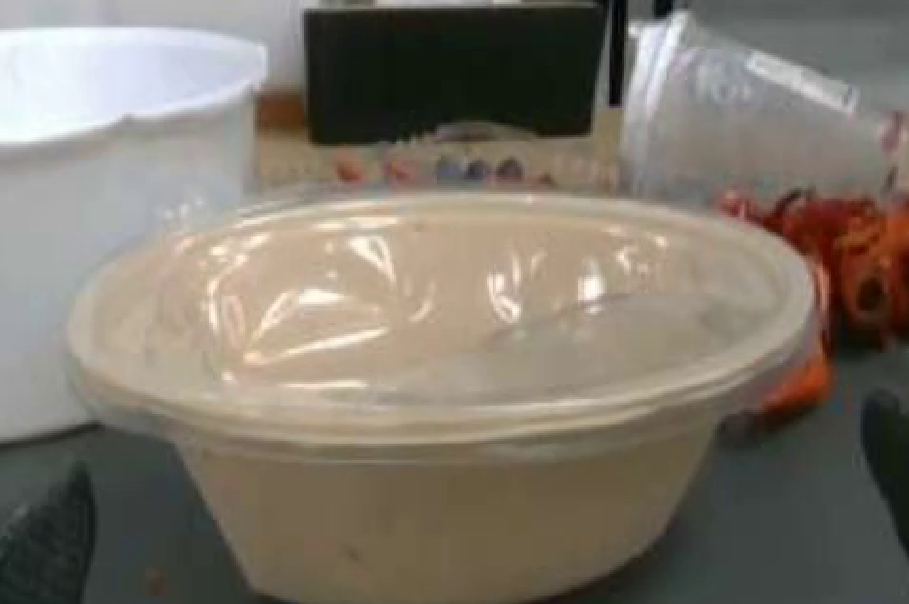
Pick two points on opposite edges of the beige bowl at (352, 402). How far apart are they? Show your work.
Real span ≈ 15.4 cm
Opposite edges: (94, 402), (746, 402)
Span in the image = 746 - 94 = 652 px
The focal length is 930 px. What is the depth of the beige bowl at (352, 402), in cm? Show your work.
Depth = focal length · real span / span in the image = 930 · 15.4 / 652 = 22.0 cm
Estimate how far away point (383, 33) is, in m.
0.684
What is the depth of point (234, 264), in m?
0.297
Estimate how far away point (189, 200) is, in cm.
34.2
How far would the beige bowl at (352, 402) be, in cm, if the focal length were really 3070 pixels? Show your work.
Depth = focal length · real span / span in the image = 3070 · 15.4 / 652 = 72.5 cm
